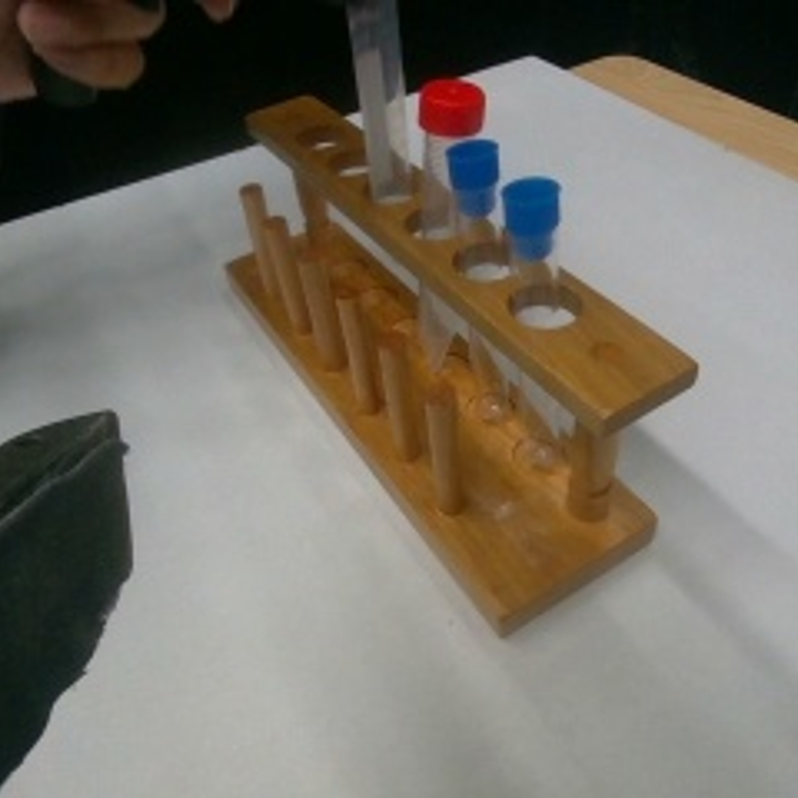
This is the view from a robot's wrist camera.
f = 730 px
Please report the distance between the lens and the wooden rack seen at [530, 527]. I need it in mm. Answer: ~249mm
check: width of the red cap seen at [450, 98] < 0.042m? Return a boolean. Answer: true
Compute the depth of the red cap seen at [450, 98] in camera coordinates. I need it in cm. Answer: ~22.1cm
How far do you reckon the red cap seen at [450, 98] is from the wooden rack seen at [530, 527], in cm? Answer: ~14.2cm
